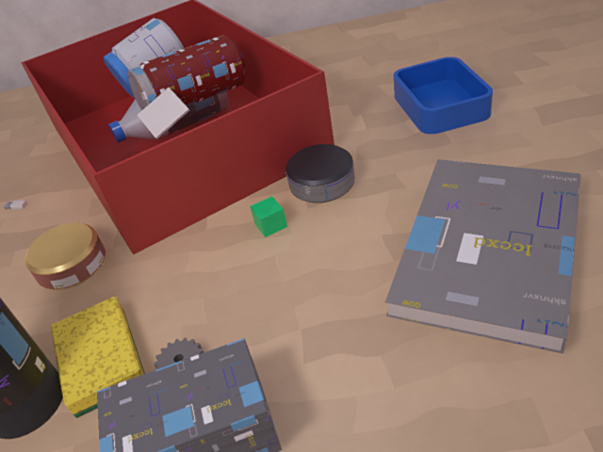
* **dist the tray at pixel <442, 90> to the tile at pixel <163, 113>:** 41 centimetres
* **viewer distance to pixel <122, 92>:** 98 centimetres
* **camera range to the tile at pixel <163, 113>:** 73 centimetres
